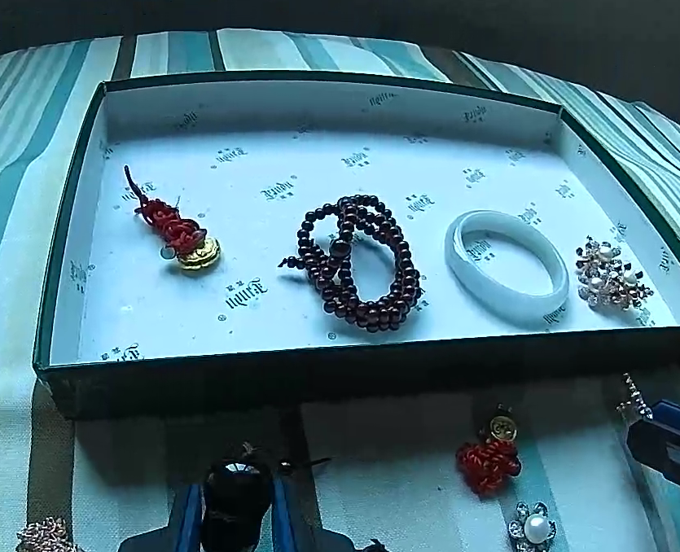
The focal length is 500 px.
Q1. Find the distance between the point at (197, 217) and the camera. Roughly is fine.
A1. Estimated at 236mm.

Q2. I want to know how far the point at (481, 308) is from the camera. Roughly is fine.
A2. Somewhere near 227mm.

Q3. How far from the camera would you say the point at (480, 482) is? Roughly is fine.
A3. I'd say 164mm.

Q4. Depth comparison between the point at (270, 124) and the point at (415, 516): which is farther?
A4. The point at (270, 124) is the farther one.

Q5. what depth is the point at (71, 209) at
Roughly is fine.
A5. I'd say 190mm.

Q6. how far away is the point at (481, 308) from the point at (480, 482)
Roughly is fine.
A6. About 86mm, straight-line.

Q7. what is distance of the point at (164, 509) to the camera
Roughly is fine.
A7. 140mm, roughly.

